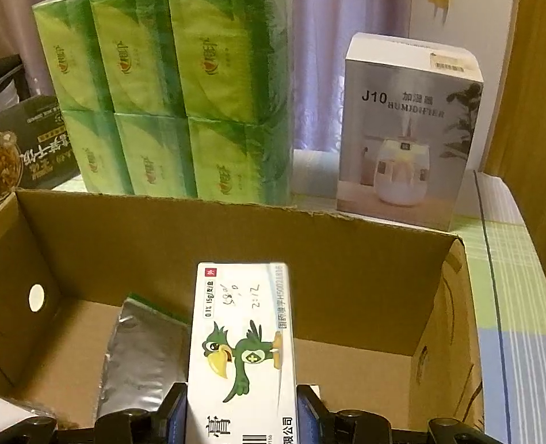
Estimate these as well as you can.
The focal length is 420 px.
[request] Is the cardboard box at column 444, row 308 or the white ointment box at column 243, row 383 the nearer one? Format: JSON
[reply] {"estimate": "white ointment box"}
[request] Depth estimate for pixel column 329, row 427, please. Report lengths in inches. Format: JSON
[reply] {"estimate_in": 3.7}
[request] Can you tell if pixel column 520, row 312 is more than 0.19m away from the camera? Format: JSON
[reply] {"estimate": true}
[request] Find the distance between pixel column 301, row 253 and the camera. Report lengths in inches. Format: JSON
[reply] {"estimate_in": 11.2}
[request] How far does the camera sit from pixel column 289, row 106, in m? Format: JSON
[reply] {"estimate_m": 0.407}
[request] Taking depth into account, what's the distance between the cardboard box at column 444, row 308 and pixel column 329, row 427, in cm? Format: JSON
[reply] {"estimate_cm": 16.6}
